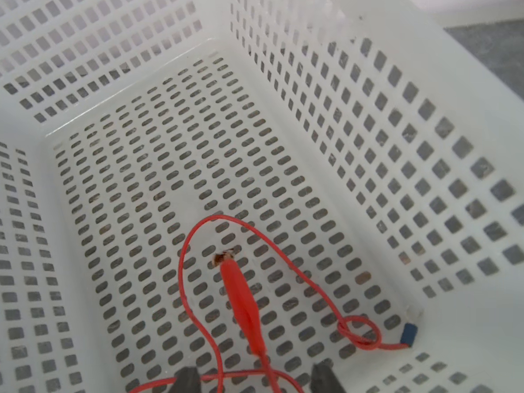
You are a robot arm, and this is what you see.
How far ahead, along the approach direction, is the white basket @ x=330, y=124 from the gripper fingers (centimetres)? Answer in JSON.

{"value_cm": 12.9}

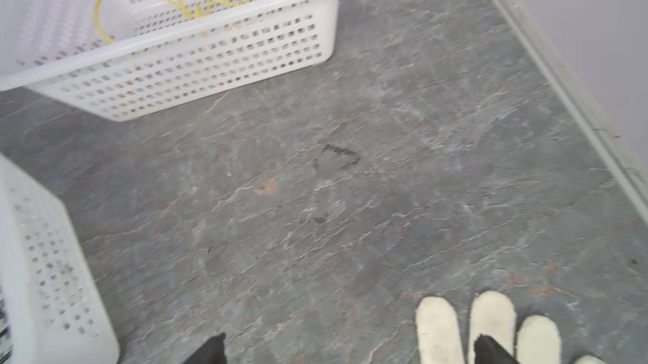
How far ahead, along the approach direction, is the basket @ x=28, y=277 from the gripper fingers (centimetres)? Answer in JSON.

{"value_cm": 6.5}

